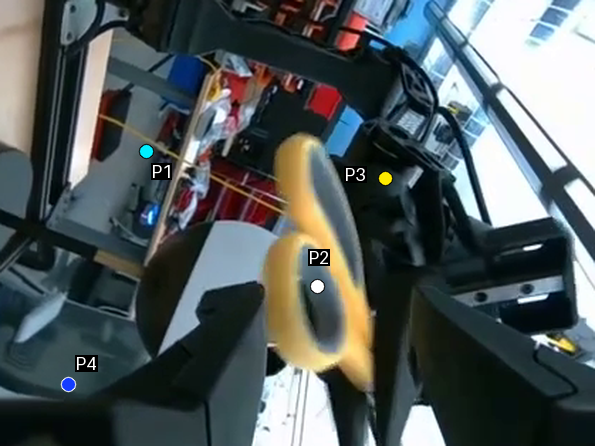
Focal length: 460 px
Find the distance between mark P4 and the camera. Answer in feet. Maybe 6.0 feet.
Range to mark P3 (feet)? The camera is 1.0 feet from mark P3.
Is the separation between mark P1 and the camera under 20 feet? Yes
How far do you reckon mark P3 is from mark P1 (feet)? Close to 14.9 feet.
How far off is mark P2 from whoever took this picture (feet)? That's 0.5 feet.
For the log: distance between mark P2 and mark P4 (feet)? About 6.7 feet.
